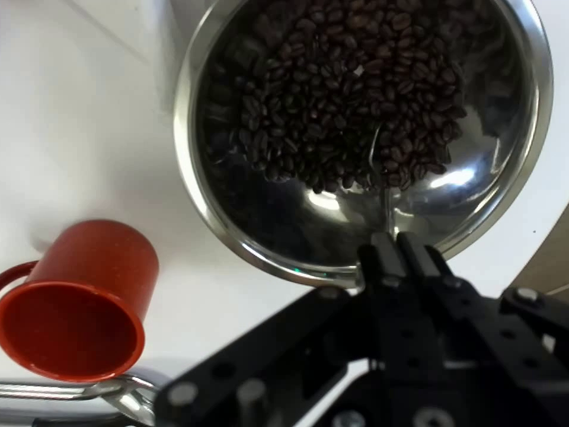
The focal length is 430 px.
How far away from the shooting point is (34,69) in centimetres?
28.3

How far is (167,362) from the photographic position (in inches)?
16.37

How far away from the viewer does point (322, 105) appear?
0.888 feet

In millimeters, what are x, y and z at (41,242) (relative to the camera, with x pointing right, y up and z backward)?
(-185, -22, -346)

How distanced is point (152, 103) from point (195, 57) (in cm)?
9.3

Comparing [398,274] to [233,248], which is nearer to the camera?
[398,274]

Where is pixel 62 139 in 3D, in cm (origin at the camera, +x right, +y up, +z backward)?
(-15.0, 5.0, -30.6)

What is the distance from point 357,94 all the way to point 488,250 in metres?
0.189

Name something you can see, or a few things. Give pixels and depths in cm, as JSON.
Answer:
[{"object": "side handle", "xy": [5, 277], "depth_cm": 32.9}]

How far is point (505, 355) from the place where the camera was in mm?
88

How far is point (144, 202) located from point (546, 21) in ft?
0.989

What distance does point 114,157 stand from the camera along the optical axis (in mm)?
313

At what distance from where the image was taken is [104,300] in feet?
1.140

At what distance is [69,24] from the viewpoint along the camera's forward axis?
269 millimetres

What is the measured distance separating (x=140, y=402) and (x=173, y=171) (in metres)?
0.228

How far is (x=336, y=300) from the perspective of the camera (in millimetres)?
117

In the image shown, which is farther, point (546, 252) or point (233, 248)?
point (546, 252)

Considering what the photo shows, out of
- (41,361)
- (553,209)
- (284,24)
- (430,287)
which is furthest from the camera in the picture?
(553,209)
